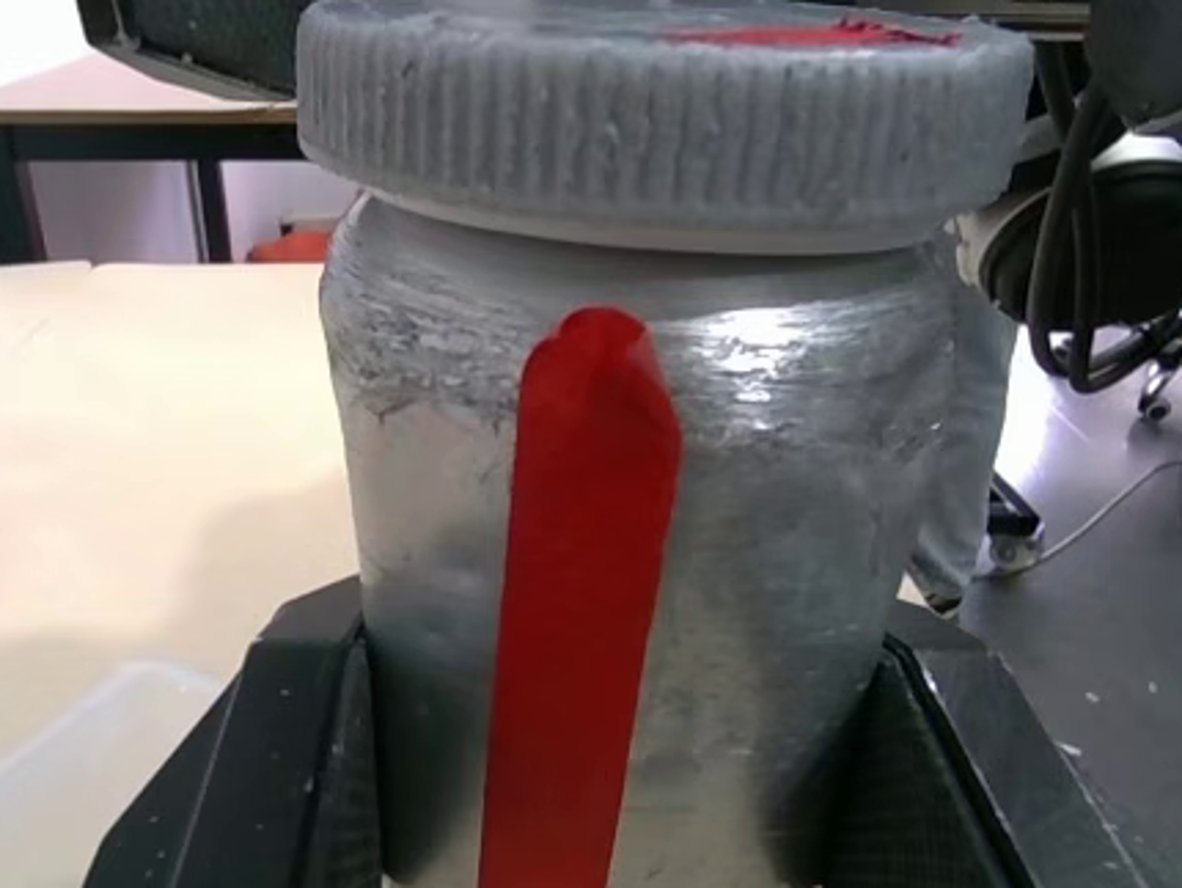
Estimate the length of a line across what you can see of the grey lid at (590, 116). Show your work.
Actual span: about 4.4 cm
Edge pixels: (300, 98), (1016, 143)
Apparent span = sqrt((1016 - 300)^2 + (143 - 98)^2) = 717 px
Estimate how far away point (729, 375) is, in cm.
6.4
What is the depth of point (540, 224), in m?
0.062
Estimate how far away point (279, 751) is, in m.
0.070
